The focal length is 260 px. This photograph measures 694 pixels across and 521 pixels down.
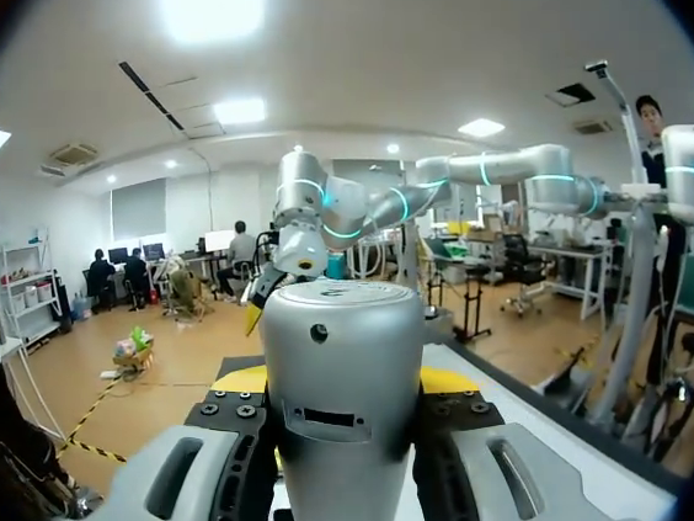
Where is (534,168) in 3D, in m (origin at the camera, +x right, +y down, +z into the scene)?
(0.478, -0.234, 0.507)

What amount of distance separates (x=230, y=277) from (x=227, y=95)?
2.736 m

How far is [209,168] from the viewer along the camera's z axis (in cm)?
424.4

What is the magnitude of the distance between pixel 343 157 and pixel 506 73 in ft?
11.726

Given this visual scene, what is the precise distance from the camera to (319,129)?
3.614 meters

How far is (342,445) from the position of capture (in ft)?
0.211

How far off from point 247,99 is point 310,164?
8.866 ft

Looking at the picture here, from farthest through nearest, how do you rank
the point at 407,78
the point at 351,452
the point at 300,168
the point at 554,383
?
the point at 407,78 > the point at 554,383 > the point at 300,168 > the point at 351,452

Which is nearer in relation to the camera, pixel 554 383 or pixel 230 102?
pixel 554 383

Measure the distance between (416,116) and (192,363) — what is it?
4137 mm

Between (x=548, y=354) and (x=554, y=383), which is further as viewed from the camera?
(x=548, y=354)

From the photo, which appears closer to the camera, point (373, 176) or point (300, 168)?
point (300, 168)

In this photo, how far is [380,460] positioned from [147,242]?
5530 mm

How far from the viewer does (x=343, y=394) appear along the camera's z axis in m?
0.065

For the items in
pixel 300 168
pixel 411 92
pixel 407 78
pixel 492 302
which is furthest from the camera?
pixel 492 302

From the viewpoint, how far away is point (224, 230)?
14.175 ft

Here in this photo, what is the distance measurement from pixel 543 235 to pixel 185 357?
444.6cm

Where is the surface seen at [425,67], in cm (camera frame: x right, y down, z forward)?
(77.0, -191.2, 197.2)

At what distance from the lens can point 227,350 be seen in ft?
7.560

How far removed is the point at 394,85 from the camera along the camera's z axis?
2.415 meters

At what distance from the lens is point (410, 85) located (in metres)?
2.383

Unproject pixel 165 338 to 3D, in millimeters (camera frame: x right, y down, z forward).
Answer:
(-2204, 949, 2504)

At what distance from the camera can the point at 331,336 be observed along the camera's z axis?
6.6cm
